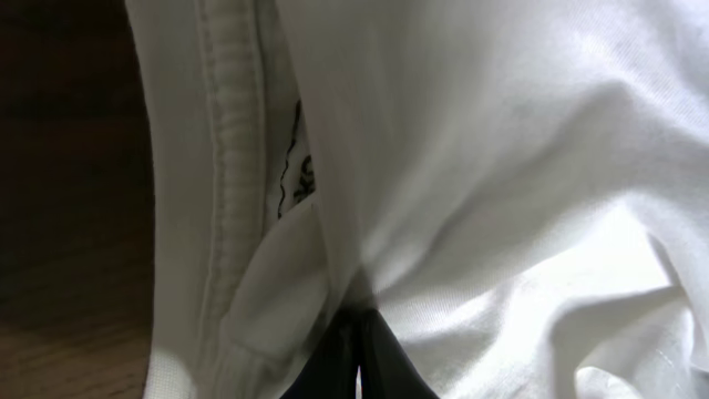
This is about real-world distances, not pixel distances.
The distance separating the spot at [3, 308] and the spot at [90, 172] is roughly 0.04 m.
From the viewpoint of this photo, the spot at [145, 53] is 0.07 m away.
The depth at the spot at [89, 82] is 0.07 m.
